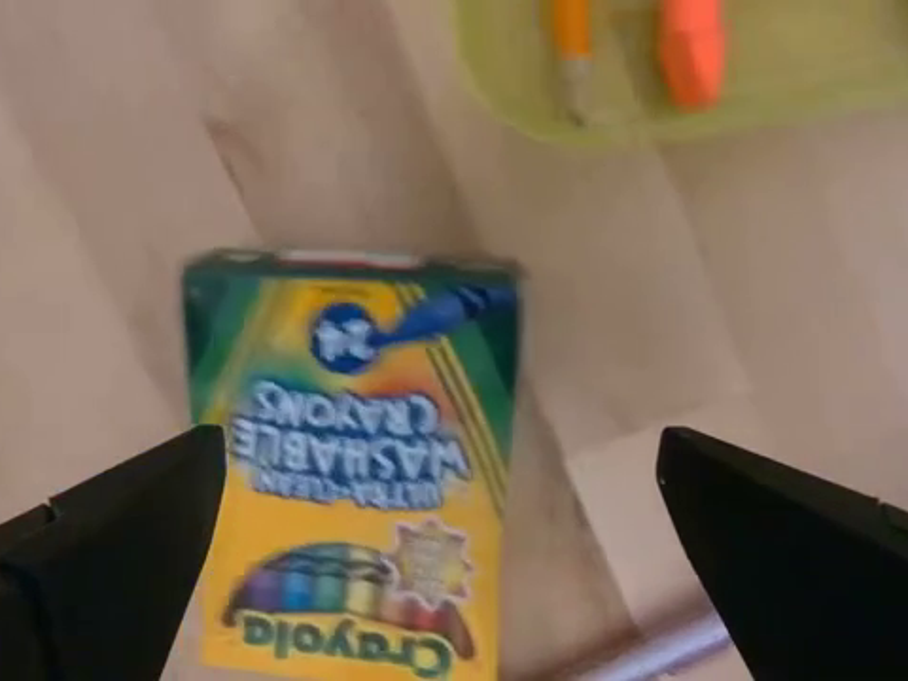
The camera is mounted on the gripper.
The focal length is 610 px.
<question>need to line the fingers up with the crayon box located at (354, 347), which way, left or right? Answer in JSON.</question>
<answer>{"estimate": "left"}</answer>
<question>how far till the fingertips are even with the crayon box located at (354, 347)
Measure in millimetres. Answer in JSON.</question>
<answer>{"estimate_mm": 25}</answer>
